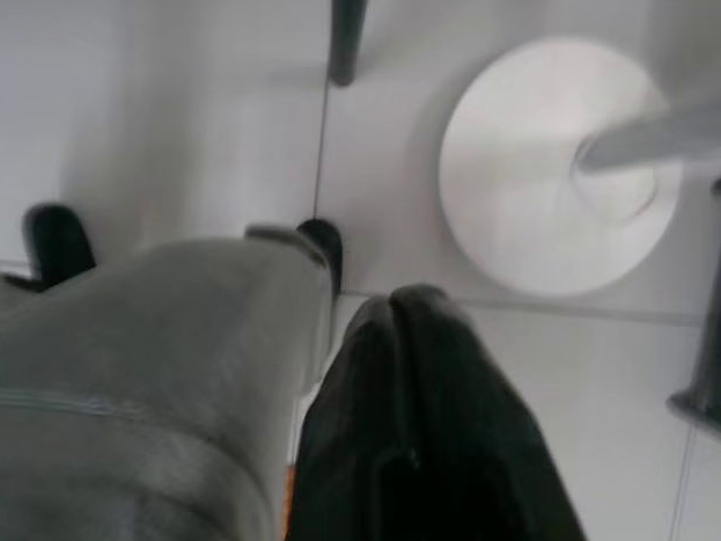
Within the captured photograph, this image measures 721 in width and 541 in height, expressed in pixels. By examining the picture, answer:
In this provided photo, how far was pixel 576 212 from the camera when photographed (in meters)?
0.58

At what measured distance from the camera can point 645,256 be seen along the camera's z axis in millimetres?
609

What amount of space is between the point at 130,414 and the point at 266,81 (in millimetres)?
562

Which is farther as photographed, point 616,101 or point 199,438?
point 616,101

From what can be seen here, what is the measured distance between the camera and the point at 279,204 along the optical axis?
0.59 m

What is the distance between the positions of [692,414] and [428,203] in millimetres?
489

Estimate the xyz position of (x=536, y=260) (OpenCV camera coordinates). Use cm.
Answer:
(22.2, -1.3, 59.3)

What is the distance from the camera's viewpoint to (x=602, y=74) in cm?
55.8

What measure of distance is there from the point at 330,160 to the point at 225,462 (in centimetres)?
53.0

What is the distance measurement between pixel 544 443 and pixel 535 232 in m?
0.56

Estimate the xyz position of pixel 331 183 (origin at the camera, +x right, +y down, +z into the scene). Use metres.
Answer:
(-0.037, -0.110, 0.595)

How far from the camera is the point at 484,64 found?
589 millimetres

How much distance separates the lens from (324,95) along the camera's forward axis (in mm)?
586

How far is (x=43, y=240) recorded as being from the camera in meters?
0.56

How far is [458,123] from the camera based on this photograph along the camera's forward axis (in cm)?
55.4

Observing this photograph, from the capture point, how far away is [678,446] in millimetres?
689

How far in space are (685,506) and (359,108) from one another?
73.8cm

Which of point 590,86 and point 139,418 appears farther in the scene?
point 590,86

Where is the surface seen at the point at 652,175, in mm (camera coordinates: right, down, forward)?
(367, -120, 590)

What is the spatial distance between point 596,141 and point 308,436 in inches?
21.78
